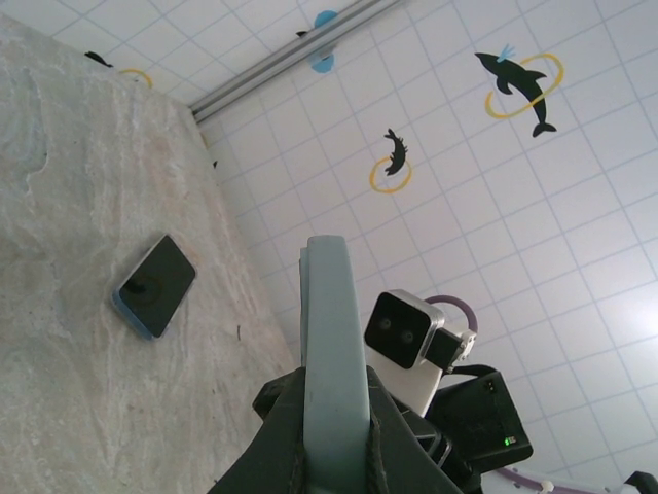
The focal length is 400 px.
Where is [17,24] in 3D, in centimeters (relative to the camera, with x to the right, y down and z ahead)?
(-35.5, -25.7, 45.8)

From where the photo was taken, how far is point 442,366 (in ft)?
0.845

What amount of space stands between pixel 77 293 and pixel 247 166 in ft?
1.629

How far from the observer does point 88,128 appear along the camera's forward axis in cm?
49.3

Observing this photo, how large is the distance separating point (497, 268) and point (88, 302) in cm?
62.5

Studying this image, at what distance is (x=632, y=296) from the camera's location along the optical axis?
0.662 metres

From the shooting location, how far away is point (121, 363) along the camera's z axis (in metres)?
0.395

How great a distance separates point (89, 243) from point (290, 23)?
0.518 m

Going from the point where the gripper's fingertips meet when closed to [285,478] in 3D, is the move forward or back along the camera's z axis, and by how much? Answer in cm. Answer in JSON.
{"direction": "back", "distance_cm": 4.1}

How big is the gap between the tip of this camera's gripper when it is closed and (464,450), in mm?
249

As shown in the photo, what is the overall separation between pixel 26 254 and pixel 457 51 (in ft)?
2.324

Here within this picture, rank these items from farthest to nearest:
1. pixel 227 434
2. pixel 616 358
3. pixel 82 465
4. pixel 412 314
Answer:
pixel 616 358 > pixel 227 434 > pixel 82 465 > pixel 412 314

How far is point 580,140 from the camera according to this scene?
26.36 inches

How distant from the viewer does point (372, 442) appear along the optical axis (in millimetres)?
63

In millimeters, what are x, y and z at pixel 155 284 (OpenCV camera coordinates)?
(-201, 41, 468)

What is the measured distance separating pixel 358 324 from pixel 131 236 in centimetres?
47.2

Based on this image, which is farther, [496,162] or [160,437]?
[496,162]

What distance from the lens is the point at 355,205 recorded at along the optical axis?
77.3 centimetres

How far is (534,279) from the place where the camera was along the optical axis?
0.699m

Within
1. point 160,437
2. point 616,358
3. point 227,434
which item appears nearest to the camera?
point 160,437

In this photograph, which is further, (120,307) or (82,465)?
(120,307)

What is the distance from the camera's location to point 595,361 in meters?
0.680

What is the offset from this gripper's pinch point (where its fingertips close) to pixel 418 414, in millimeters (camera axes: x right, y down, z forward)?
(56, 70, 155)

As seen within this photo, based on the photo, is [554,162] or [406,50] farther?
[406,50]

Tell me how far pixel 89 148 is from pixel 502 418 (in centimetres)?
51.5

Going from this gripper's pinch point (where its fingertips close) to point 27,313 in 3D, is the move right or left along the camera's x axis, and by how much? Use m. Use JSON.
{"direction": "left", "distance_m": 0.251}

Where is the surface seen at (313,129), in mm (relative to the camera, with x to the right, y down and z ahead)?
(-29, -234, 787)
